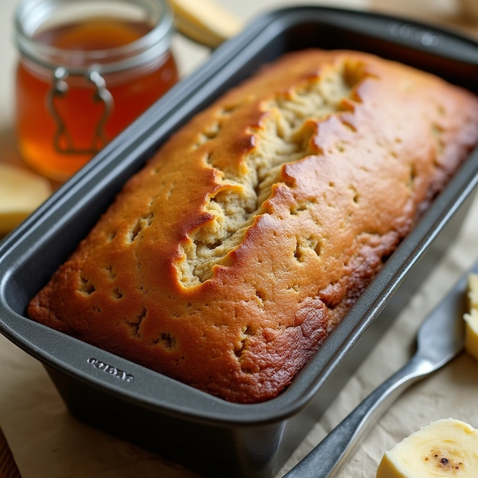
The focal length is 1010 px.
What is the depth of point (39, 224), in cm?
44.1
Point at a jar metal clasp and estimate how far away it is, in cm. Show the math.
Location: (97, 98)
Endpoints: (65, 68), (80, 153)
Apparent size = sqrt((80 - 65)^2 + (153 - 68)^2) = 86 px
Actual size ≈ 4.3 cm
Depth = focal length * actual size / apparent size = 1010 * 4.3 / 86 = 50.5 cm
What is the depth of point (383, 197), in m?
0.46
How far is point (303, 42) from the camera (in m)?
0.56
